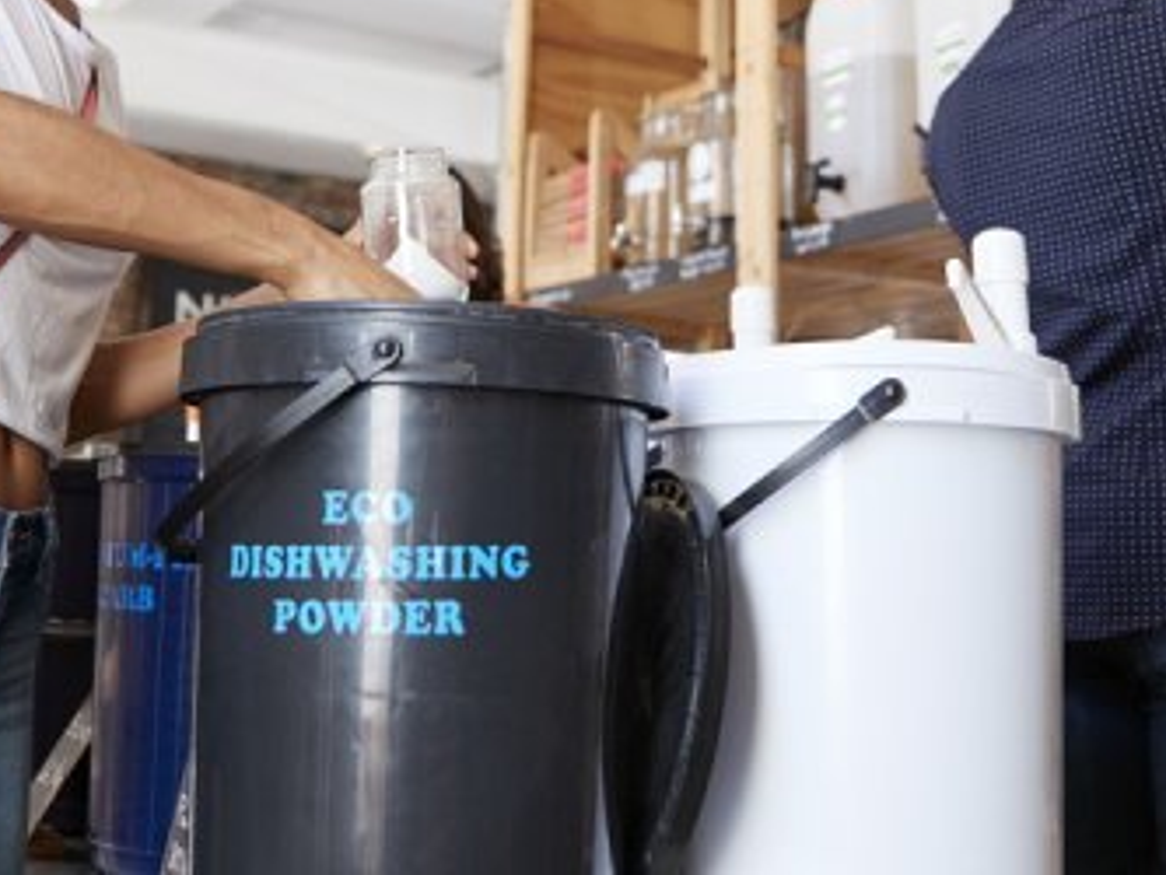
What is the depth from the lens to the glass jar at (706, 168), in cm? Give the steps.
Edges: (709, 89), (708, 249)
True size across the line of sight ≈ 28.3 cm
Size in pixels = √((709 − 708)² + (249 − 89)²) = 160 px
Focal length ≈ 1950 px
Distance from the camera = focal length × true size / size in pixels = 1950 × 28.3 / 160 = 344.9 cm
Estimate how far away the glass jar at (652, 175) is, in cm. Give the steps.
Edges: (657, 105), (645, 264)
True size across the line of sight ≈ 29.6 cm
Size in pixels = √((657 − 645)² + (264 − 105)²) = 159 px
Distance from the camera = focal length × true size / size in pixels = 1950 × 29.6 / 159 = 363.0 cm
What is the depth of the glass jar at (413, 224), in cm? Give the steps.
Edges: (421, 147), (422, 298)
True size across the line of sight ≈ 9.6 cm
Size in pixels = √((422 − 421)² + (298 − 147)²) = 151 px
Distance from the camera = focal length × true size / size in pixels = 1950 × 9.6 / 151 = 124.0 cm
